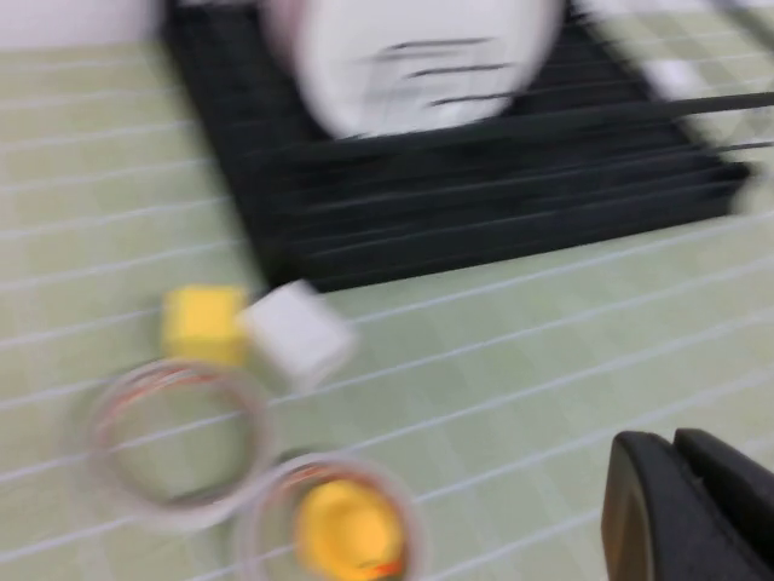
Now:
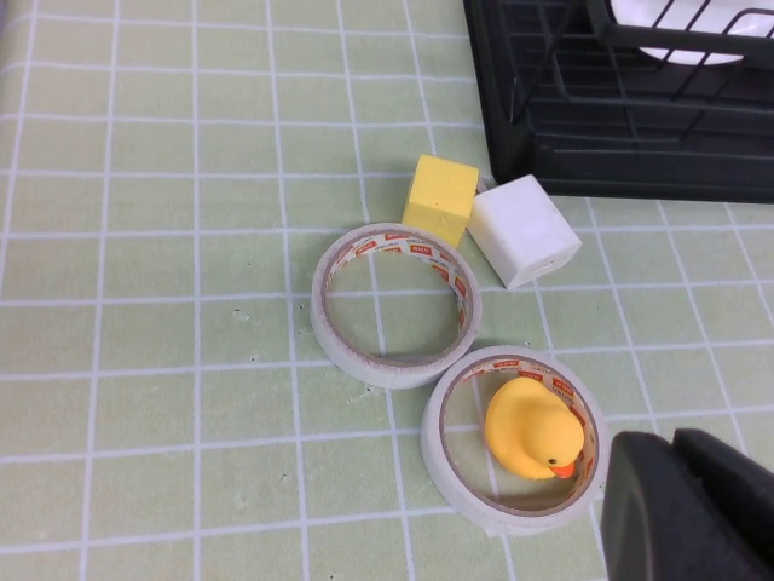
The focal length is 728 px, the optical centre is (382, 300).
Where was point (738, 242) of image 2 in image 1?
[498, 300]
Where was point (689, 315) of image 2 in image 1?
[471, 377]
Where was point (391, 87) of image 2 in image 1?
[141, 222]
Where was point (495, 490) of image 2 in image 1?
out of view
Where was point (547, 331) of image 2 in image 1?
[344, 427]
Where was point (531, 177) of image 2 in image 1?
[296, 282]
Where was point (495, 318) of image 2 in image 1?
[290, 429]
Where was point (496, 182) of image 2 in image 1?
[268, 287]
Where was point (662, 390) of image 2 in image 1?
[462, 456]
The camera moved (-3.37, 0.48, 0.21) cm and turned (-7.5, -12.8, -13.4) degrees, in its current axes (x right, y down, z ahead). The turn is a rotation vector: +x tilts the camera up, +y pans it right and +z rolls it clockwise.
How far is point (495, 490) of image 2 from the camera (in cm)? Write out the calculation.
In image 1: out of view, so can't triangulate
Depth ≈ 37.6 cm
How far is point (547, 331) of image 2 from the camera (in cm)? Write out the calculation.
In image 1: (344, 427)
Lens distortion: small
Corrected for the turn = (344, 427) rotated by (7.5, 12.8, 13.4) degrees = (489, 339)
Shift in x = 489 - 547 = -58 px
Pixels from centre = 489 - 382 = 107 px
Depth = (focal length × move right - pixels from centre × move ahead) / shift = (728 × (-3.37) - 107 × 0.21) / (-58) = (-2453.36 - 22.47) / (-58) = -2475.83 / (-58) = 42.7 cm
